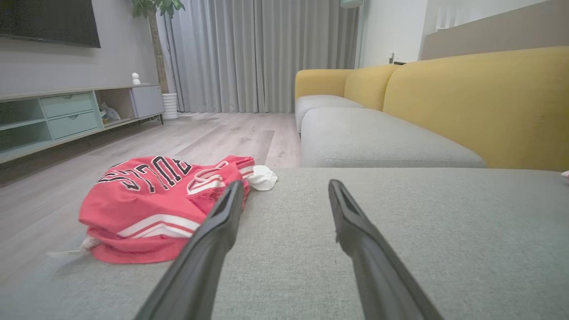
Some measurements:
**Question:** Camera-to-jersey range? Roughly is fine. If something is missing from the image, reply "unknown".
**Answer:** 25 centimeters

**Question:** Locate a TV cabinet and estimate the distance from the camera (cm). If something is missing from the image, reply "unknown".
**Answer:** (66, 115), 155 centimeters

